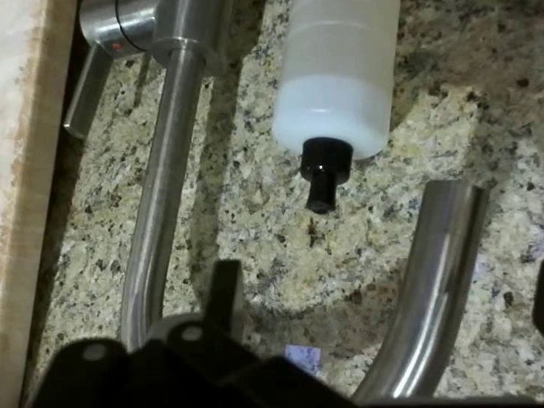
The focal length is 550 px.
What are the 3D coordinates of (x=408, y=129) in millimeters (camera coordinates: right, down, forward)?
(83, -45, 332)

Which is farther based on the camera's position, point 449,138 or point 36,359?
point 36,359

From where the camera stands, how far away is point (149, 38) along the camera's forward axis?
398mm

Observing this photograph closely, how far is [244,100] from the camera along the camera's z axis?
403 millimetres

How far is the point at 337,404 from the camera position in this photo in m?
0.09

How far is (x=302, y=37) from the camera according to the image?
28.8cm

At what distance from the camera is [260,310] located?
1.120ft

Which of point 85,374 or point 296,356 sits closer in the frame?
point 85,374

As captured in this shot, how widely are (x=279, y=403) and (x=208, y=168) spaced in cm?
32.2

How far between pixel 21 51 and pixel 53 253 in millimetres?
162

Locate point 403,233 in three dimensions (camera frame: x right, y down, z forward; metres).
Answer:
(0.076, 0.017, 0.312)

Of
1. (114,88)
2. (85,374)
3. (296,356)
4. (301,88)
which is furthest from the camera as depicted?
(114,88)

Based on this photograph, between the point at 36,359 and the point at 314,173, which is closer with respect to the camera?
the point at 314,173

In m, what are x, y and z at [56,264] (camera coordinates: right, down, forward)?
(-0.174, 0.049, 0.444)

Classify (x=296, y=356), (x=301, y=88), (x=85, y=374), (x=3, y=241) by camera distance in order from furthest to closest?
(x=3, y=241)
(x=296, y=356)
(x=301, y=88)
(x=85, y=374)

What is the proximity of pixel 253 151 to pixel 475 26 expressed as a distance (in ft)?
0.54

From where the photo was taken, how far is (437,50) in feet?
1.12

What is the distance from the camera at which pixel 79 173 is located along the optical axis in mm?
466

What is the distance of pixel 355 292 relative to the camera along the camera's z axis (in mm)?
315

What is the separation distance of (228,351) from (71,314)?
34.6cm

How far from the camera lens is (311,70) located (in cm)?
27.7

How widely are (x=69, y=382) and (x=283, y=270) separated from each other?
24.8 centimetres
